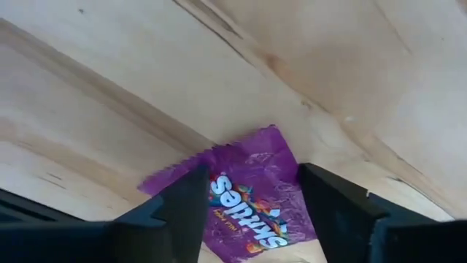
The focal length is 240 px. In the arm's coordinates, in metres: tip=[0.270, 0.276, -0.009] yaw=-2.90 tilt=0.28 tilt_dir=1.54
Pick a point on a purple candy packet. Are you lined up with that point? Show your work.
Purple candy packet: at (258, 222)
Where the gripper would land: (262, 173)
Gap right in the image ≈ 0.000 m
Gap up in the image ≈ -0.028 m
Image right, in the arm's axes = (cos(yaw), sin(yaw)) = (cos(-2.90), sin(-2.90)) = (-0.971, -0.239)
Image up, in the arm's axes = (-sin(yaw), cos(yaw)) = (0.239, -0.971)
Move = gap right × image right + gap up × image up = 0.000 × (-0.971, -0.239) + (-0.028) × (0.239, -0.971) = (-0.007, 0.027) m
New position = tip + move = (0.270, 0.276) + (-0.007, 0.027) = (0.263, 0.303) m
Distance to move = √((-0.007)² + 0.027²) = 0.028 m
Lined up (within 0.02 m)? 0.028 ≥ 0.02, so no
